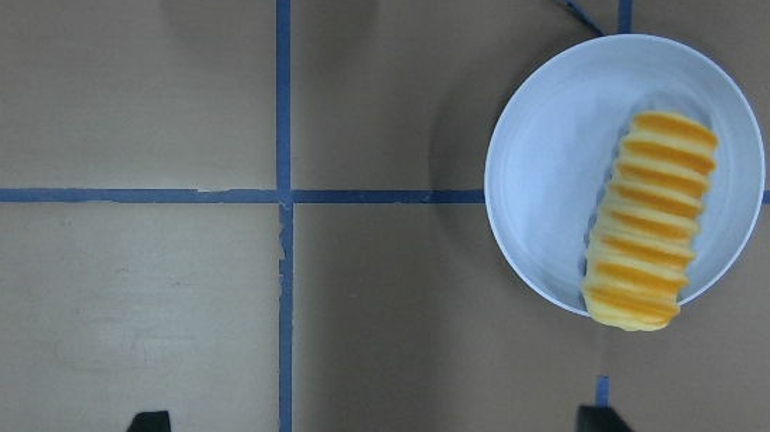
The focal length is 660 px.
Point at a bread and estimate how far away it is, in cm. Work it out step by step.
Location: (648, 218)
Endpoints: (620, 327), (677, 114)
Apparent span = √((677 − 620)² + (327 − 114)²) = 220 px
Real span ≈ 14.8 cm
Distance from the camera = focal length × real span / apparent span = 660 × 14.8 / 220 = 44.4 cm
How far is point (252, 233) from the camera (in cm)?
48.0
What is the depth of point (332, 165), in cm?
47.6
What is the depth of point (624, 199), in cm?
45.1
